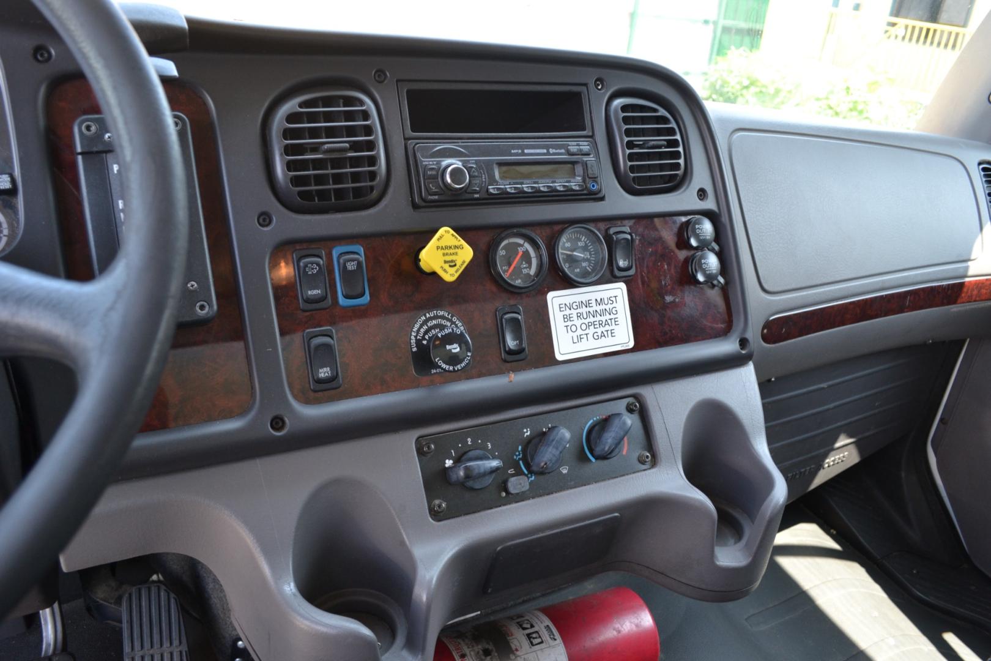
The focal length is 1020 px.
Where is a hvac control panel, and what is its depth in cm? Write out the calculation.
Position in the image: (531, 456)
Endpoints: (424, 480), (646, 432)
Span in pixels = √((646 - 424)² + (480 - 432)²) = 227 px
Actual span ≈ 21.9 cm
Distance from the camera = focal length · actual span / span in pixels = 1020 · 21.9 / 227 = 98.4 cm
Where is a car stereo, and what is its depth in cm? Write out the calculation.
Position in the image: (504, 169)
Endpoints: (413, 171), (599, 169)
Span in pixels = √((599 - 413)² + (171 - 169)²) = 186 px
Actual span ≈ 17.9 cm
Distance from the camera = focal length · actual span / span in pixels = 1020 · 17.9 / 186 = 98.2 cm
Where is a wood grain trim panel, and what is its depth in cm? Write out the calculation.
Position in the image: (479, 304)
Endpoints: (281, 328), (725, 292)
Span in pixels = √((725 - 281)² + (328 - 292)²) = 445 px
Actual span ≈ 42.0 cm
Distance from the camera = focal length · actual span / span in pixels = 1020 · 42.0 / 445 = 96.3 cm
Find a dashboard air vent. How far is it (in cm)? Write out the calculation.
Position in the image: (327, 152)
Endpoints: (319, 89), (334, 210)
Span in pixels = √((334 - 319)² + (210 - 89)²) = 122 px
Actual span ≈ 10.8 cm
Distance from the camera = focal length · actual span / span in pixels = 1020 · 10.8 / 122 = 90.3 cm
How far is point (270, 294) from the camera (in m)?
0.888
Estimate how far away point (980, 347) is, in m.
1.586
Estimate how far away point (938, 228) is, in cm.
143.9
